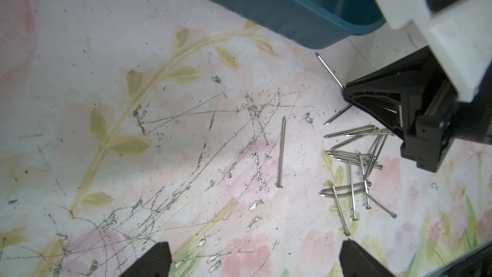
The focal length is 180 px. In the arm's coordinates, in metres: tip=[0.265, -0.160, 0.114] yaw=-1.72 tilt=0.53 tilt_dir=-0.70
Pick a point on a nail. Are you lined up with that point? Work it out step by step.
Nail: at (283, 134)
Where the gripper would land: (227, 198)
Gap right in the picture ≈ 0.062 m
Gap up in the picture ≈ 0.063 m
Picture right, in the arm's axes = (cos(yaw), sin(yaw)) = (cos(-1.72), sin(-1.72)) = (-0.149, -0.989)
Picture up, in the arm's axes = (-sin(yaw), cos(yaw)) = (0.989, -0.149)
Move = gap right · picture right + gap up · picture up = 0.062 · (-0.149, -0.989) + 0.063 · (0.989, -0.149) = (0.053, -0.071) m
Target = tip + move = (0.265, -0.160) + (0.053, -0.071) = (0.318, -0.231) m
Length of the move = √(0.053² + (-0.071)²) = 0.089 m
Lined up (within 0.02 m)? 0.089 ≥ 0.02, so no
